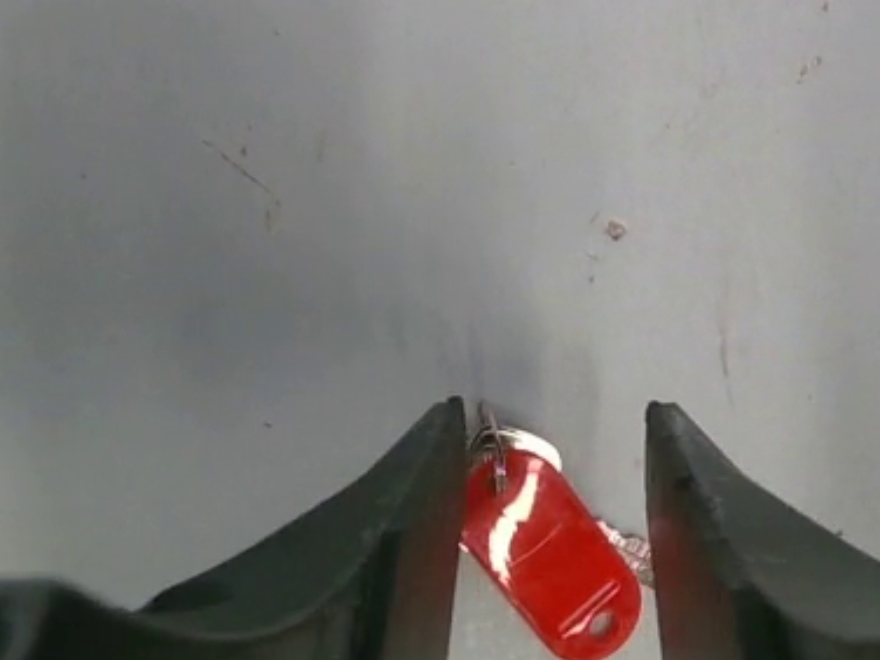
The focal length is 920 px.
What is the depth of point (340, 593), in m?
0.076
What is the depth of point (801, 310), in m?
0.200
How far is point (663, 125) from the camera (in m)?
0.185
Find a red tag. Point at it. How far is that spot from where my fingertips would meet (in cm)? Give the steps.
Where the fingertips would meet: pixel (551, 425), depth: about 14.9 cm
Red tag: pixel (532, 532), depth: about 17.3 cm
Ahead = object depth - fingertip depth = 17.3 - 14.9 = 2.4 cm
Right of the fingertips: about -0.4 cm
Down from the fingertips: about 2.3 cm
Straight-line distance = sqrt(ahead^2 + right^2 + down^2) = sqrt(2.4^2 + (-0.4)^2 + 2.3^2) = 3.3 cm
